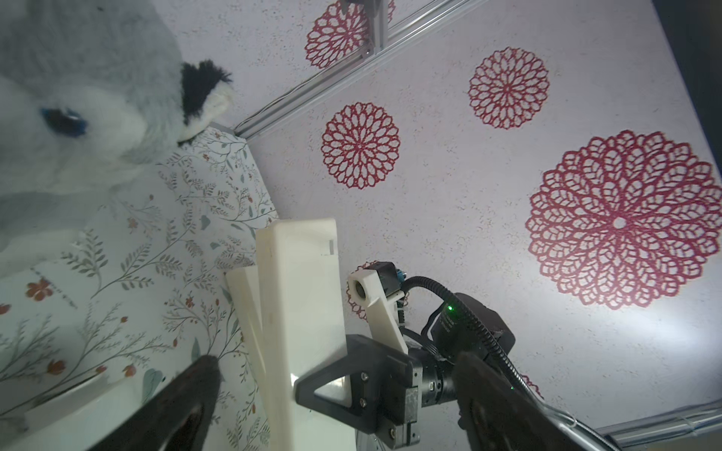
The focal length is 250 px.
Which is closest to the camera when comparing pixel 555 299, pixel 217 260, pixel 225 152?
pixel 217 260

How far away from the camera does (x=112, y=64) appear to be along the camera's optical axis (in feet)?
0.37

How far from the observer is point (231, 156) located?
0.56 m

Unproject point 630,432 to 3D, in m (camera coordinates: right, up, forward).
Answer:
(0.694, -0.470, 0.609)

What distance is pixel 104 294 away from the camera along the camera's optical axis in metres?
0.25

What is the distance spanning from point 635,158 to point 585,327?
382 millimetres

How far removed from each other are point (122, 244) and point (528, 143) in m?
0.78

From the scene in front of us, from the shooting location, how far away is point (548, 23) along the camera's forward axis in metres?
0.57

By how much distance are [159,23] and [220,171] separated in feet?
1.33

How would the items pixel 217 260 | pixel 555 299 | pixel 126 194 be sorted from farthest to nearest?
pixel 555 299
pixel 217 260
pixel 126 194

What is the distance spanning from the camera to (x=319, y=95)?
0.67 metres

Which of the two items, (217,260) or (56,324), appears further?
(217,260)

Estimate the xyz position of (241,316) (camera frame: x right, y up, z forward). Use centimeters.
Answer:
(-15.7, -13.4, 39.0)

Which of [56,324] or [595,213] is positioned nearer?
[56,324]

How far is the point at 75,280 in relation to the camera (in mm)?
230

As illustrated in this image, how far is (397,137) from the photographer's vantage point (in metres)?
0.66

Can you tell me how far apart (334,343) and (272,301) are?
6.2cm

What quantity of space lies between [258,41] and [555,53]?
0.65 m

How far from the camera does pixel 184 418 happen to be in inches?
2.92

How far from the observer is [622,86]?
1.819 feet

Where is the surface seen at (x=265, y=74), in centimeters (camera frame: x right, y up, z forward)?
(-17.2, 30.9, 55.8)

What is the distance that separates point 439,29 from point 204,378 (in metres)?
0.77

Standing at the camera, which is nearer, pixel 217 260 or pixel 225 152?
pixel 217 260
